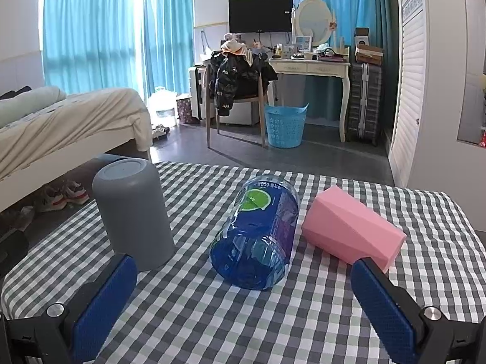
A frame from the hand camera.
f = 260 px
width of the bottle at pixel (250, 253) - 0.059 m
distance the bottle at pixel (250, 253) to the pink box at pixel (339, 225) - 0.092 m
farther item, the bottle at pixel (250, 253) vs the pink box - the pink box
